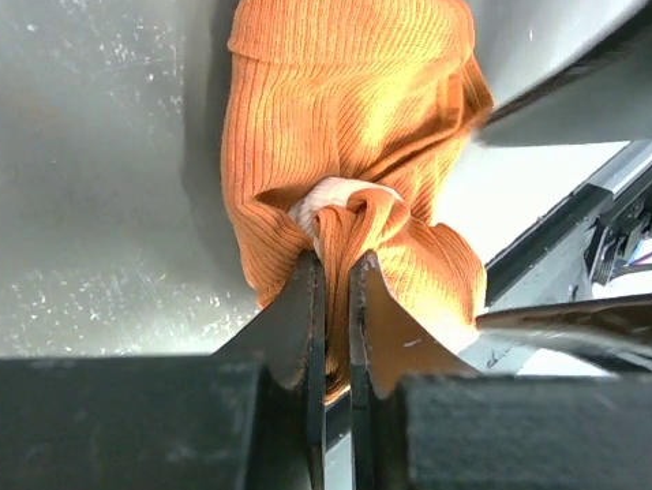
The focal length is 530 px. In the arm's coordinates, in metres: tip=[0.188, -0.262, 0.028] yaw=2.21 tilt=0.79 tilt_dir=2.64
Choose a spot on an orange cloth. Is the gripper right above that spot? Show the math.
Orange cloth: pixel (358, 81)
Going straight down, the gripper lands at: (293, 231)
Offset right in the picture ~ 0.011 m
Offset up in the picture ~ 0.049 m
Picture right, in the arm's axes = (cos(yaw), sin(yaw)) = (cos(2.21), sin(2.21)) = (-0.597, 0.803)
Picture up, in the arm's axes = (-sin(yaw), cos(yaw)) = (-0.803, -0.597)
Move = offset right * picture right + offset up * picture up = 0.011 * (-0.597, 0.803) + 0.049 * (-0.803, -0.597) = (-0.046, -0.020) m
Goal = tip + move = (0.188, -0.262) + (-0.046, -0.020) = (0.142, -0.282) m
Distance to move = sqrt((-0.046)**2 + (-0.020)**2) = 0.050 m
Lined up (within 0.02 m)? 0.050 >= 0.02, so no
